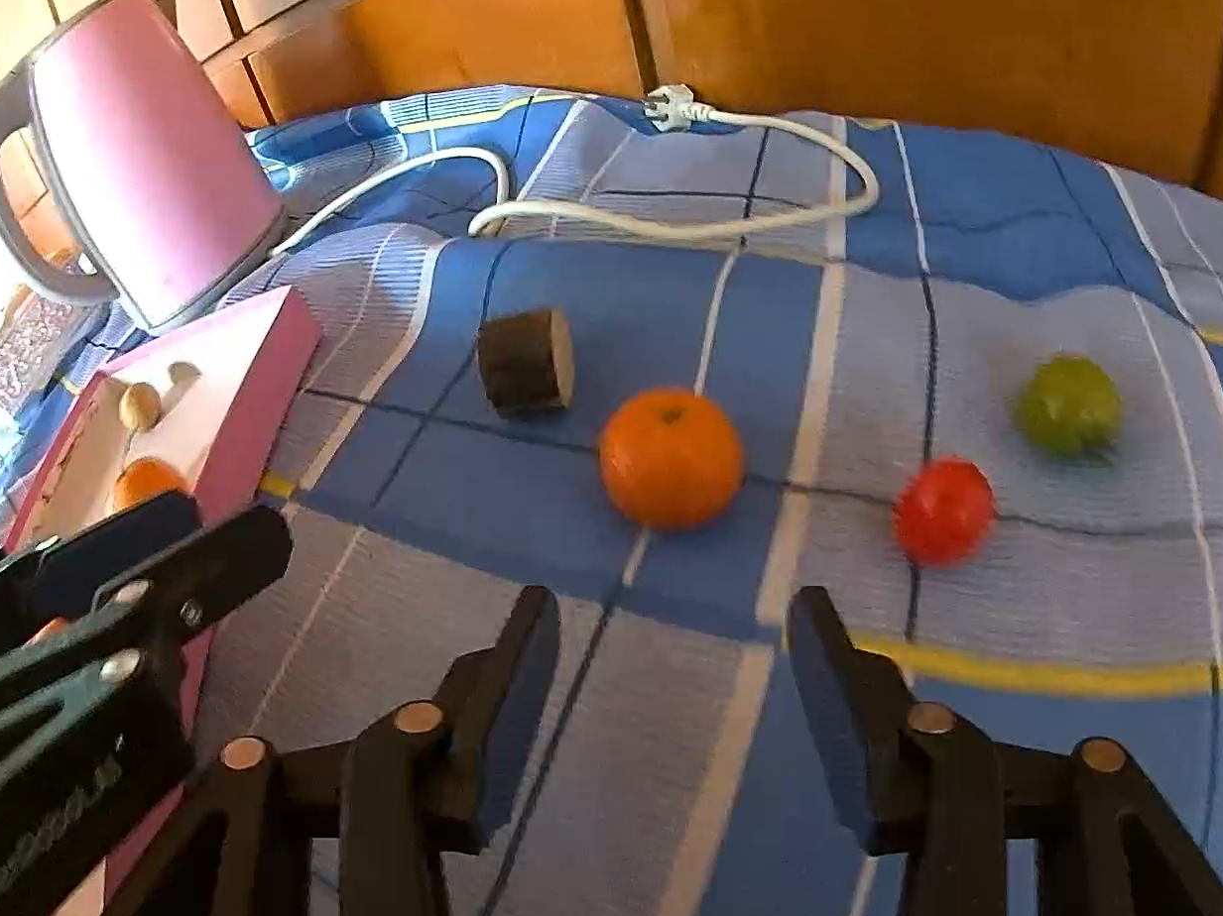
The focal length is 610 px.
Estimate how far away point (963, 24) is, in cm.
26.1
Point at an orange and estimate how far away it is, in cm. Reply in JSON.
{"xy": [672, 457], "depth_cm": 15.3}
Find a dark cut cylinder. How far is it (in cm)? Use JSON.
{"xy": [528, 361], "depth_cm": 18.7}
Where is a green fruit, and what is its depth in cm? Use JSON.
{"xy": [1069, 405], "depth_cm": 15.1}
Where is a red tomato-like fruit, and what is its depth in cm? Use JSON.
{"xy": [942, 512], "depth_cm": 13.8}
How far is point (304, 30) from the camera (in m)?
0.349
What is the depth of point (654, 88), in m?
0.356
